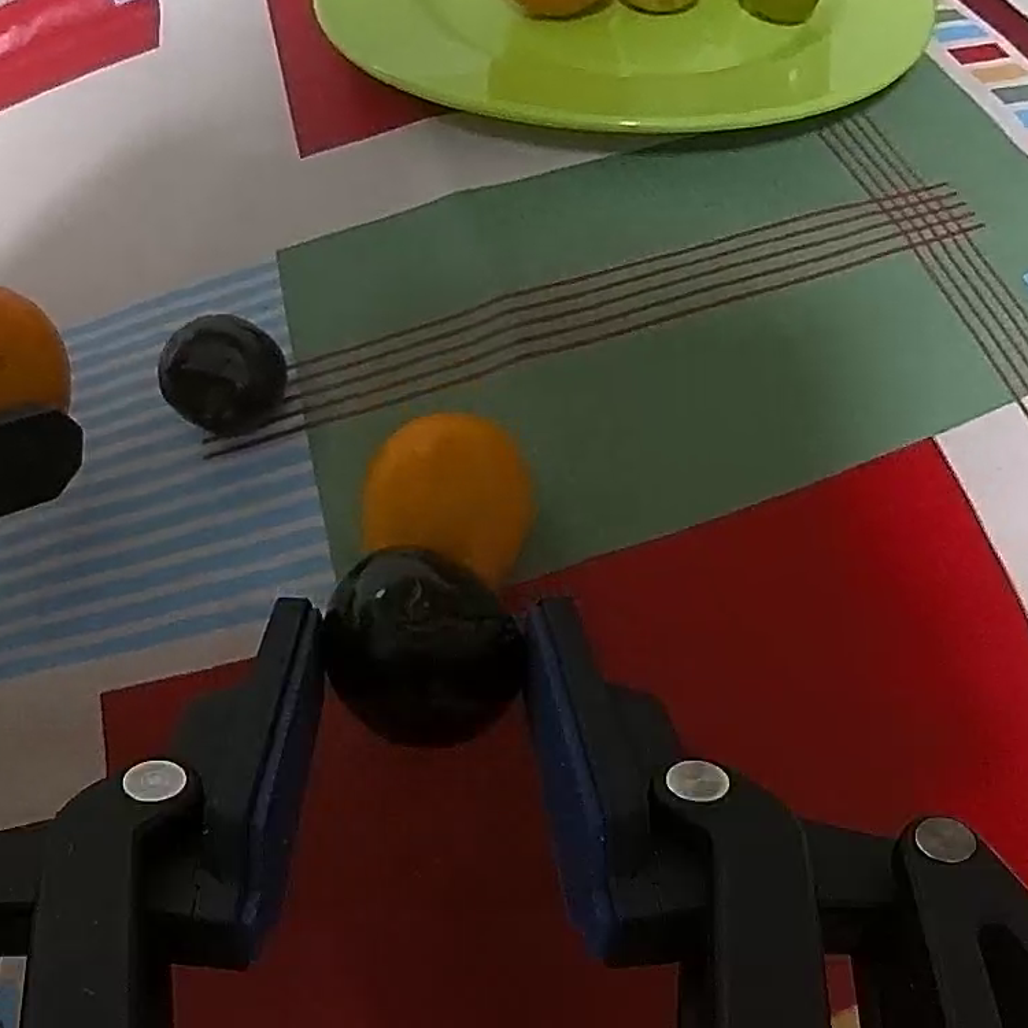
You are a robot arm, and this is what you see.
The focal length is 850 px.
If the lime-green plate located at (413, 11) is the reference, is the smaller orange located at (444, 481) closer to the camera or farther away?
Answer: closer
So if the lime-green plate located at (413, 11) were to go to where the dark round fruit located at (421, 649) is, what's that move in the camera's left/right, up/down and forward/back? [cm]
Answer: 0.3 centimeters right; 16.4 centimeters down; 15.9 centimeters back
In screen terms, is the dark round fruit located at (421, 649) up or down from the smaller orange located at (444, 481)?
Answer: down
In this gripper camera view, is the dark round fruit located at (421, 649) narrow enough to fit between fingers that open to 5 centimeters? (yes/no)
Answer: yes
